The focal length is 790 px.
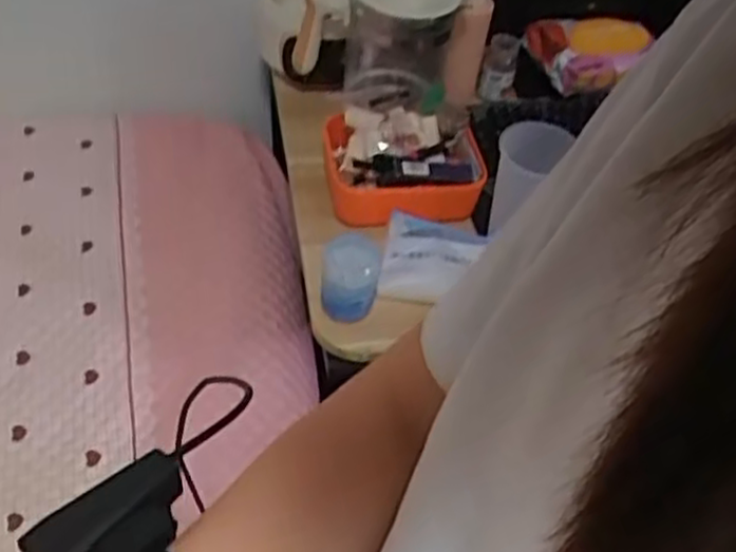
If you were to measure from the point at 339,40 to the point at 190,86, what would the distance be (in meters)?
0.253

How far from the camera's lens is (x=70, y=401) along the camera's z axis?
935 mm

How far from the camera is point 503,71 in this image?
1067mm

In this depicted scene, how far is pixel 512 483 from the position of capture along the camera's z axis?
0.285m

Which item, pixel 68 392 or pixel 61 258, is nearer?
pixel 68 392

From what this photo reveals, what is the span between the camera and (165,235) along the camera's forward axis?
1.078 metres

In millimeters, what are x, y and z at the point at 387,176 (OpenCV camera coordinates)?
(22, -113, 897)

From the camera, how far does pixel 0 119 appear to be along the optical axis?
47.30 inches

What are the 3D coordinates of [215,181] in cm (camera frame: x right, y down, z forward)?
(-23.7, -14.8, 123.4)

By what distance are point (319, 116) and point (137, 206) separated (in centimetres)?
30.8

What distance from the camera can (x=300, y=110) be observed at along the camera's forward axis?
1.011 metres

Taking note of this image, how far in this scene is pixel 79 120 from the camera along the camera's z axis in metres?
1.164

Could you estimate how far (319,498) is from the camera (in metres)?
0.364

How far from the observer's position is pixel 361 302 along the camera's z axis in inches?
31.83

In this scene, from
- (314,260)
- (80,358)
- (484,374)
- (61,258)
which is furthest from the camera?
(61,258)

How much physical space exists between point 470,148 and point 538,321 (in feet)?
2.186

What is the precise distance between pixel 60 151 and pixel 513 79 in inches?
26.60

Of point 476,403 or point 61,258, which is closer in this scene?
point 476,403

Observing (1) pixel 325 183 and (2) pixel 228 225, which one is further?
(2) pixel 228 225

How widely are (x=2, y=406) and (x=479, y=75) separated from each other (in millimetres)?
734

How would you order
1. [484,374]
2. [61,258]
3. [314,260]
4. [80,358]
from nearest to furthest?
[484,374], [314,260], [80,358], [61,258]

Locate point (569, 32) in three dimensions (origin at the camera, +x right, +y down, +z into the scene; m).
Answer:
(0.284, -0.343, 1.114)

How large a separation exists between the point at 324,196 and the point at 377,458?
0.607m
